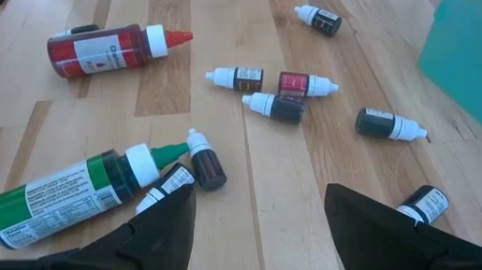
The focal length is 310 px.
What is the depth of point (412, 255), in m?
0.06
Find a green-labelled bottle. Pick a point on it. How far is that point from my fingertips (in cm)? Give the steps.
Where the fingertips would meet: pixel (261, 194), depth ≈ 10.9 cm
Green-labelled bottle: pixel (35, 210), depth ≈ 17.2 cm
Forward = object depth - fingertip depth = 17.2 - 10.9 = 6.3 cm
Right of the fingertips ≈ -12.3 cm
Down from the fingertips ≈ 2.0 cm
Straight-line distance = √(forward² + right² + down²) = √(6.3² + (-12.3)² + 2.0²) = 14.0 cm
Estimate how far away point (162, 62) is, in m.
0.28
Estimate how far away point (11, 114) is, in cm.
25.3
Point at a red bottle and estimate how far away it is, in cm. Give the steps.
Pixel: (86, 52)
Edge pixels: (50, 59), (192, 36)
Size in the image = √((192 - 50)² + (59 - 36)²) = 144 px
Actual size ≈ 12.2 cm
Depth = focal length · actual size / size in the image = 310 · 12.2 / 144 = 26.3 cm
